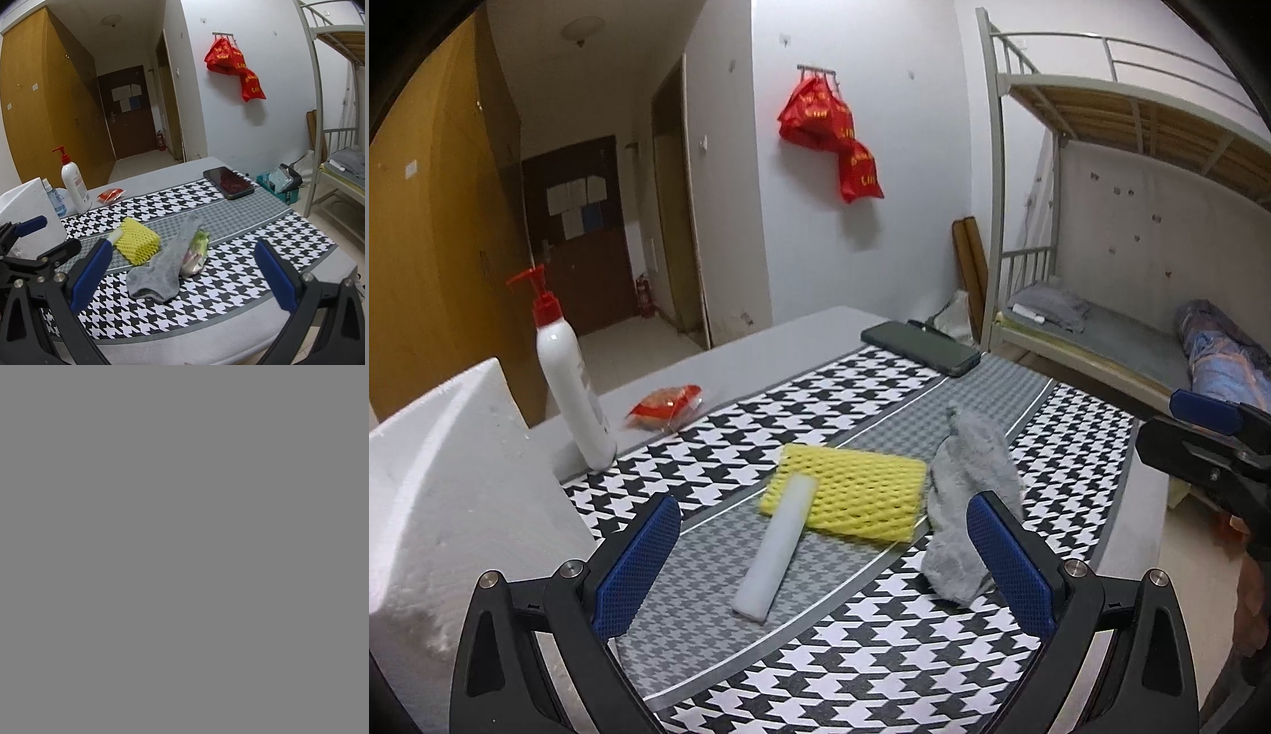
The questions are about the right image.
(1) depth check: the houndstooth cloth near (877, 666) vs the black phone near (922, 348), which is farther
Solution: It's the black phone.
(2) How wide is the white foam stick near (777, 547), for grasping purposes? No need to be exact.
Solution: 2 centimetres, roughly.
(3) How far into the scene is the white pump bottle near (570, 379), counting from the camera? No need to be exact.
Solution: The white pump bottle near (570, 379) sits about 24 centimetres away.
